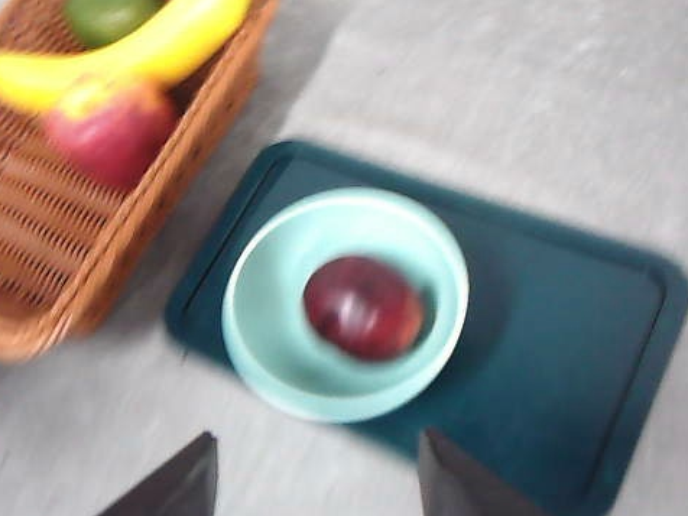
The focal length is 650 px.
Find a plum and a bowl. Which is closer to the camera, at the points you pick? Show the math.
Plum: pixel (363, 305), depth ~ 31.2 cm
Bowl: pixel (279, 354), depth ~ 34.4 cm
Compare the depths: 31.2 < 34.4
Closer to the camera: plum
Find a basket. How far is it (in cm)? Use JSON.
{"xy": [16, 253], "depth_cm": 43.9}
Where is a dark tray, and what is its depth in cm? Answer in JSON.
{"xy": [545, 388], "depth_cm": 33.7}
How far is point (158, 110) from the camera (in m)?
0.397
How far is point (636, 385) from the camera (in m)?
0.327
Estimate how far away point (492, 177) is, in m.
0.394
